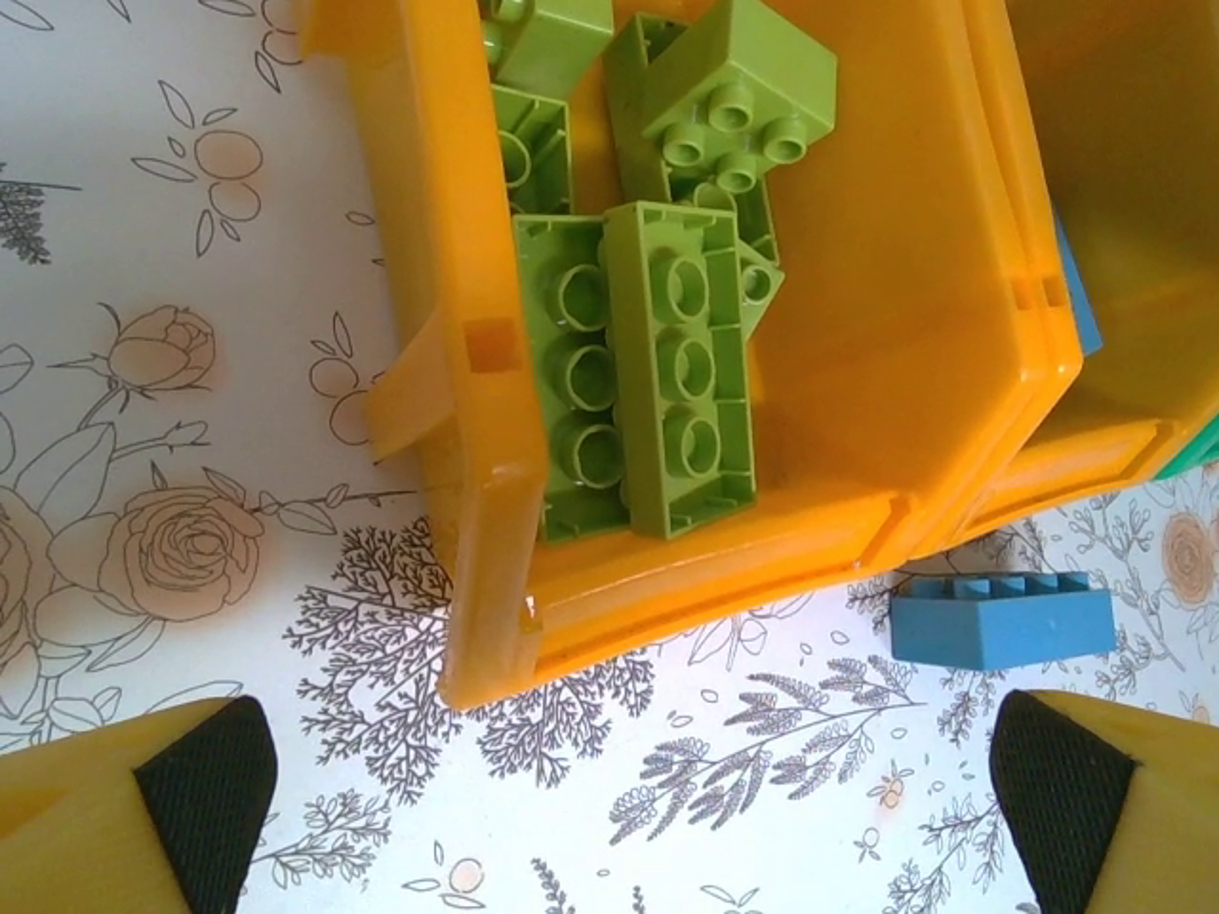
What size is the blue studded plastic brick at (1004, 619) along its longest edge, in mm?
68
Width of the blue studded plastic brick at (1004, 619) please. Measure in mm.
27
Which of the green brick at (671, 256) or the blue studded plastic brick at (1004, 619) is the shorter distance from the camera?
green brick
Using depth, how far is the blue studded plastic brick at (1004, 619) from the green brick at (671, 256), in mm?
140
